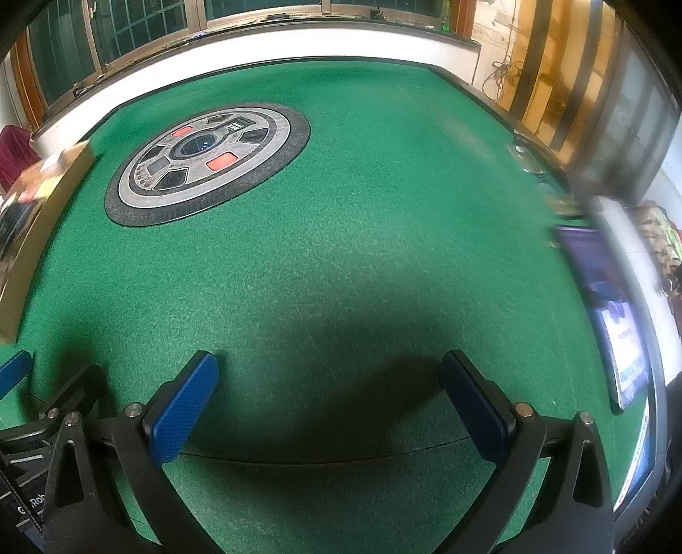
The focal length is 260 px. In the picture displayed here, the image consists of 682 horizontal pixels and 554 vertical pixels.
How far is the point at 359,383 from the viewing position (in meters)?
0.114

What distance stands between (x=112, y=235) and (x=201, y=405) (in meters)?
0.167

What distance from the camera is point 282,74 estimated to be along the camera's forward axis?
36.2cm

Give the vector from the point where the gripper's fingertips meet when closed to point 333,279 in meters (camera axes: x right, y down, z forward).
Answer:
(0.002, -0.037, 0.012)

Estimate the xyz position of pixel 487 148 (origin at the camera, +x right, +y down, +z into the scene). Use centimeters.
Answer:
(18.1, -15.0, 23.0)

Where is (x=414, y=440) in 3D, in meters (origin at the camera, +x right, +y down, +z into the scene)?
(0.039, 0.073, 0.099)

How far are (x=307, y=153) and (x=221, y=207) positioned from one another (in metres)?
0.086

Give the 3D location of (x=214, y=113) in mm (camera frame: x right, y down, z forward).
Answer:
(-143, -211, 262)

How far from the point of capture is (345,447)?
0.323 ft

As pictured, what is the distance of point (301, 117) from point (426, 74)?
0.380m

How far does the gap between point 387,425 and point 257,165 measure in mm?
200

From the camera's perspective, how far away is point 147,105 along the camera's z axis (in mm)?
354

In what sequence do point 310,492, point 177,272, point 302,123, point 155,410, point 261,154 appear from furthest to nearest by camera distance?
point 302,123 → point 261,154 → point 177,272 → point 310,492 → point 155,410

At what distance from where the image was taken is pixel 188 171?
193 millimetres

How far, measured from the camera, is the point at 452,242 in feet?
0.511

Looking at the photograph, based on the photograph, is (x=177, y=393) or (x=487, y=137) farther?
(x=487, y=137)

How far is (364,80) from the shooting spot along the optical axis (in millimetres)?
332

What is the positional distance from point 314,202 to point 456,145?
176 mm

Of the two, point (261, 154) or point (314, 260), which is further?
point (261, 154)

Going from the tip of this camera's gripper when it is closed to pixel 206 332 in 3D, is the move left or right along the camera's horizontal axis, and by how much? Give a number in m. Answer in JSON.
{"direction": "left", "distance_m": 0.063}

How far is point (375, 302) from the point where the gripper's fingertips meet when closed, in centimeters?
3.5

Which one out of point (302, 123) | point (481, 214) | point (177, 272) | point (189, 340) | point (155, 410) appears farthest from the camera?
point (302, 123)

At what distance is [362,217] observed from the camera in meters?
0.164

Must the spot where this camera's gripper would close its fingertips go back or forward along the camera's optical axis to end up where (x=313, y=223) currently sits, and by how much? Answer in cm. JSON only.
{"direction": "forward", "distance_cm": 3.1}

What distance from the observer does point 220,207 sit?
17.0 centimetres

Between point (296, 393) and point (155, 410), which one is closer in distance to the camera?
point (155, 410)

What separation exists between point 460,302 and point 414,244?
4.5 cm
